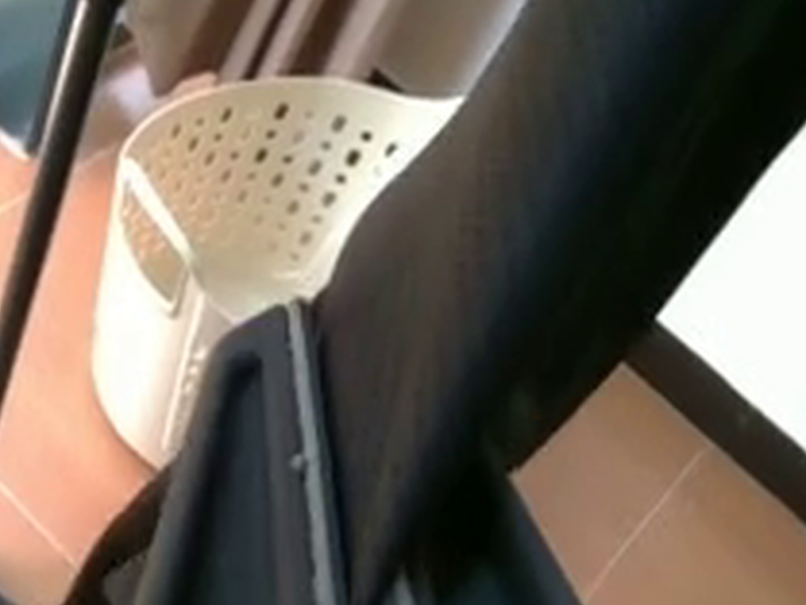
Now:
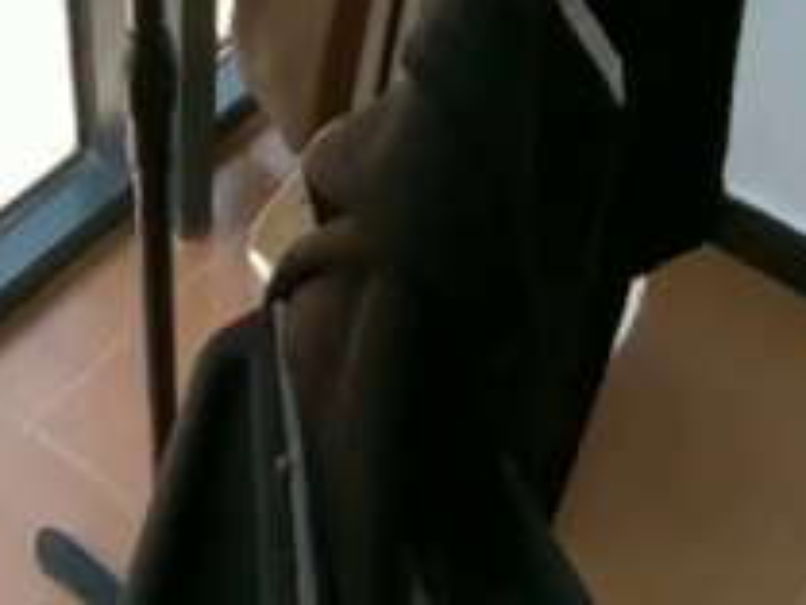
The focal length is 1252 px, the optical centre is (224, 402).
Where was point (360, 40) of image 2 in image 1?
out of view
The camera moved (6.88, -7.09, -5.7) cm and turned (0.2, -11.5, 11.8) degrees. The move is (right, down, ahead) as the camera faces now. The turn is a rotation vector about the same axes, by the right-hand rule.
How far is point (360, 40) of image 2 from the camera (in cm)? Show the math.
Same point in image 1: out of view, so can't triangulate
Depth by eye ≈ 158.8 cm
